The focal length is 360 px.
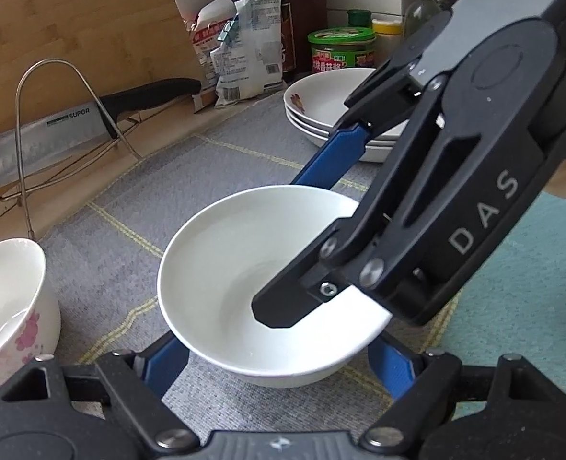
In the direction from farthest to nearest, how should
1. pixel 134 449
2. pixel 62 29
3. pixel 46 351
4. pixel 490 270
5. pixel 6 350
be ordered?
pixel 62 29, pixel 490 270, pixel 46 351, pixel 6 350, pixel 134 449

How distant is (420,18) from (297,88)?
0.916 ft

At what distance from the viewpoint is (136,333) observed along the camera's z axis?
202 millimetres

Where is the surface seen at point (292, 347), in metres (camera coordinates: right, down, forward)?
(0.005, 0.055, 0.163)

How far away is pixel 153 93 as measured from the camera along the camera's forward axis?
351 millimetres

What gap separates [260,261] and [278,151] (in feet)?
0.62

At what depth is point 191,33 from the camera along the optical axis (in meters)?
0.44

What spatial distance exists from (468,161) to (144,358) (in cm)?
10.9

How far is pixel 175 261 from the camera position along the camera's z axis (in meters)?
0.16

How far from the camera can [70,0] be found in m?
0.28

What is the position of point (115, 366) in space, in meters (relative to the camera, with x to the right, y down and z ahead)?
(-0.047, 0.038, 0.088)

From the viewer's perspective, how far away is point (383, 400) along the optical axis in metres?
0.16

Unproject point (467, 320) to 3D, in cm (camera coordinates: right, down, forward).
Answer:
(11.1, 5.3, 18.9)

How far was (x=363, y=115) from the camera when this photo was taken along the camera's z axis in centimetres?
16.6

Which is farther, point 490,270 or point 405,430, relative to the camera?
point 490,270

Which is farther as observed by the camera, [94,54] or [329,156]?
[94,54]

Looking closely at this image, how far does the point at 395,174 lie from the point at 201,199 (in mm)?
238

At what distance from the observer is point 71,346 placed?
0.19 metres

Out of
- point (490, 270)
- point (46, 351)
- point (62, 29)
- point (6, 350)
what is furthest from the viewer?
point (62, 29)

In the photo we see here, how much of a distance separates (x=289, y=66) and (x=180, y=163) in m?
0.27

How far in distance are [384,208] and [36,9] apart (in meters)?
0.39

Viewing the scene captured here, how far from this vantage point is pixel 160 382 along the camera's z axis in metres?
0.11

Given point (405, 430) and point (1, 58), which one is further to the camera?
point (1, 58)
